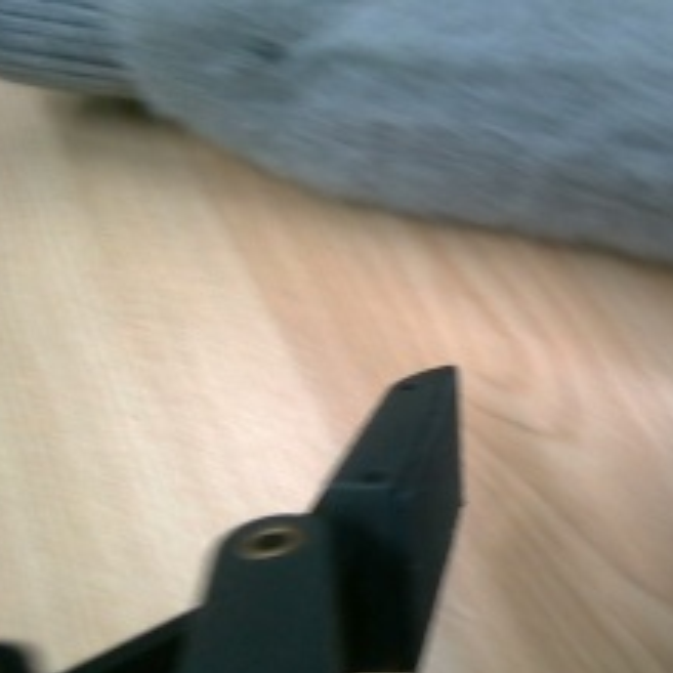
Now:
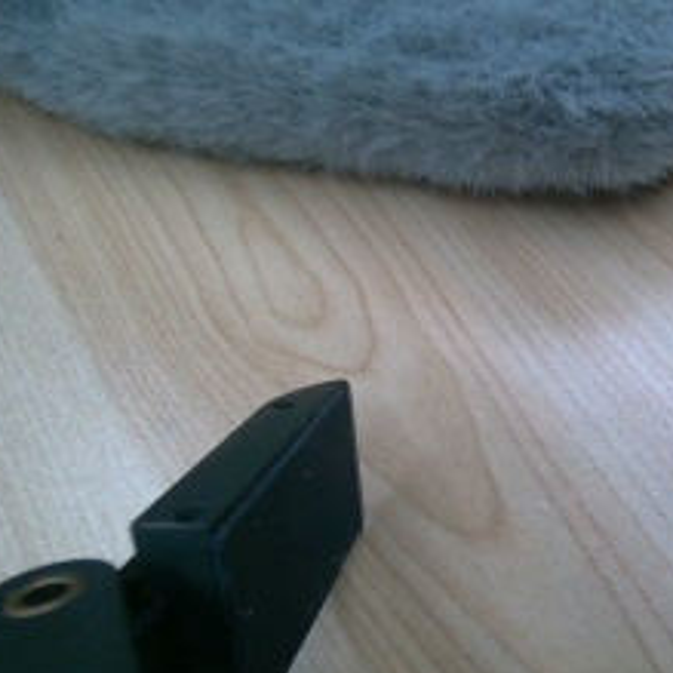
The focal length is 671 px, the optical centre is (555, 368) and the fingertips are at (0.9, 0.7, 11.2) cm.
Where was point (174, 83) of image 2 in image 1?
[394, 160]
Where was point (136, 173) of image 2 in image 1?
[347, 231]
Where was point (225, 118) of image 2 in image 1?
[436, 190]
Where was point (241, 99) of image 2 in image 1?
[454, 176]
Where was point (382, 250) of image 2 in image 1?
[575, 314]
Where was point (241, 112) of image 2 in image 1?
[452, 186]
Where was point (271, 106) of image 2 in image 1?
[483, 183]
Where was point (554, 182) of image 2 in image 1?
out of view
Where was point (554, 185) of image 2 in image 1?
out of view
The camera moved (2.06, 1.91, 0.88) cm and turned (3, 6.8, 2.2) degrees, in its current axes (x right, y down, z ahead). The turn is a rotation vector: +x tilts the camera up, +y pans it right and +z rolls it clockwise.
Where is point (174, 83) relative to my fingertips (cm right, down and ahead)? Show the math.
Match in image 1: (394, 160)
Lens distortion: small
Corrected for the turn = (394, 160) rotated by (-3, -6.8, -2.2) degrees = (302, 199)
Parallax in x = 302 − 174 = 128 px
Pixels from centre = 302 − 555 = -253 px
Depth = (focal length × move right − pixels from centre × move ahead) / parallax = (671 × 2.06 − (-253) × 0.88) / 128 = (1382.26 − (-222.64)) / 128 = 1604.9 / 128 = 12.5 cm
Right of the camera = (x − centre x) × depth / focal length = (174 − 555) × 12.5 / 671 = -7.1 cm
Down from the camera = (y − centre y) × depth / focal length = (83 − 368) × 12.5 / 671 = -5.3 cm
From the fingertips = (right, down, depth) − fingertips = (-7.1, -5.3, 12.5) − (0.9, 0.7, 11.2) = (-8.0, -6.0, 1.3) cm
If I closed now, would that point be between the fingertips? no
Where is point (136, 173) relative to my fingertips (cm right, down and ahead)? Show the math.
Match in image 1: (347, 231)
Lens distortion: small
Corrected for the turn = (347, 231) rotated by (-3, -6.8, -2.2) degrees = (254, 272)
Parallax in x = 254 − 136 = 118 px
Pixels from centre = 254 − 555 = -301 px
Depth = (focal length × move right − pixels from centre × move ahead) / parallax = (671 × 2.06 − (-301) × 0.88) / 118 = (1382.26 − (-264.88)) / 118 = 1647.14 / 118 = 14.0 cm
Right of the camera = (x − centre x) × depth / focal length = (136 − 555) × 14.0 / 671 = -8.7 cm
Down from the camera = (y − centre y) × depth / focal length = (173 − 368) × 14.0 / 671 = -4.1 cm
From the fingertips = (right, down, depth) − fingertips = (-8.7, -4.1, 14.0) − (0.9, 0.7, 11.2) = (-9.6, -4.8, 2.8) cm
If I closed now, would that point be between the fingertips? no
